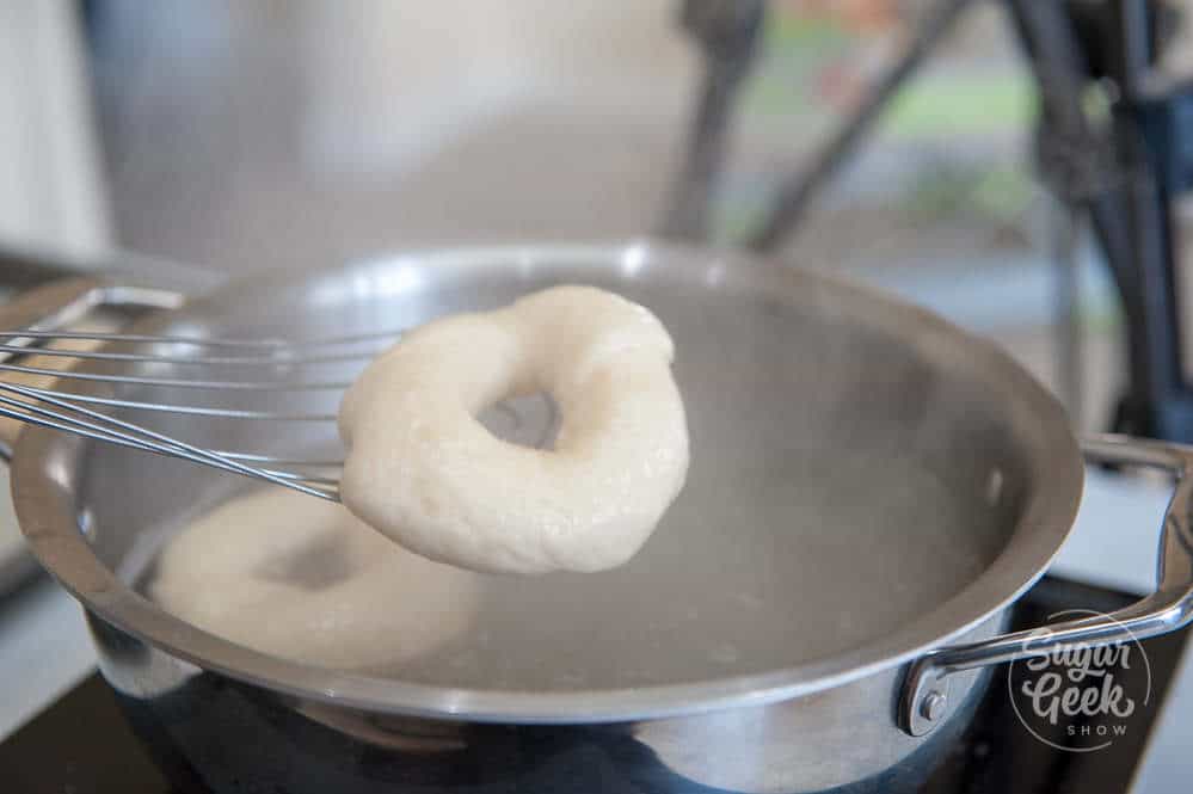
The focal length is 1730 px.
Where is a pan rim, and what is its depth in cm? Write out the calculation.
Position in the image: (592, 707)
Opposite edges: (77, 592), (1080, 492)
Size in pixels = √((1080 − 77)² + (592 − 492)²) = 1008 px
True size ≈ 28.4 cm
Depth = focal length × true size / size in pixels = 1730 × 28.4 / 1008 = 48.7 cm
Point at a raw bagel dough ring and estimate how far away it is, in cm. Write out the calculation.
Position in the image: (506, 480)
Opposite edges: (344, 468), (681, 404)
Size in pixels = √((681 − 344)² + (468 − 404)²) = 343 px
True size ≈ 10.6 cm
Depth = focal length × true size / size in pixels = 1730 × 10.6 / 343 = 53.5 cm
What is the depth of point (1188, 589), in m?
0.507
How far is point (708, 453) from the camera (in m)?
0.690
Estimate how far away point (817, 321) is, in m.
0.684
